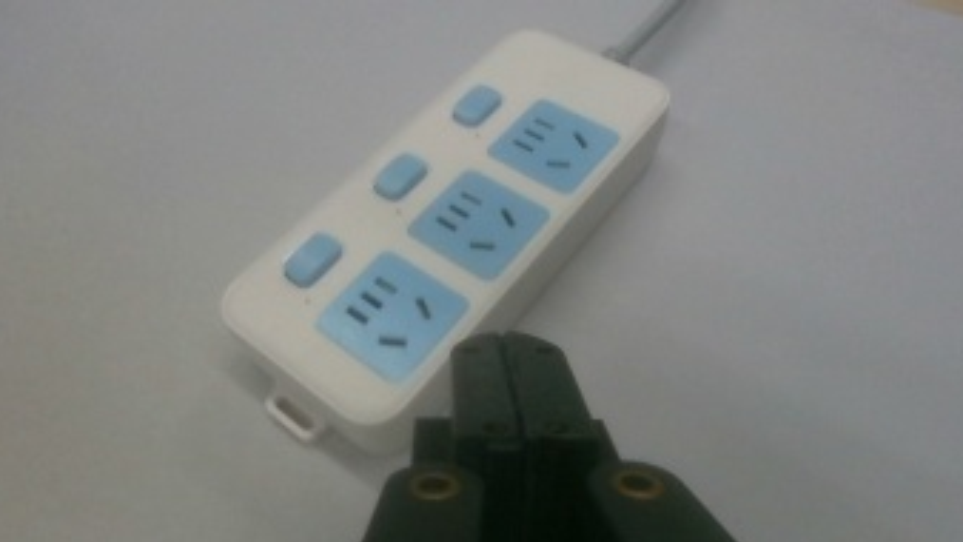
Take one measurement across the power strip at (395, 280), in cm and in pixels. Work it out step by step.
Actual span ≈ 17.7 cm
Edge pixels: (271, 415), (603, 57)
Apparent span = √((603 − 271)² + (415 − 57)²) = 488 px
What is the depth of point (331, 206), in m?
0.20
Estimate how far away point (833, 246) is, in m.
0.22
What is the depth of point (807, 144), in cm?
24.6
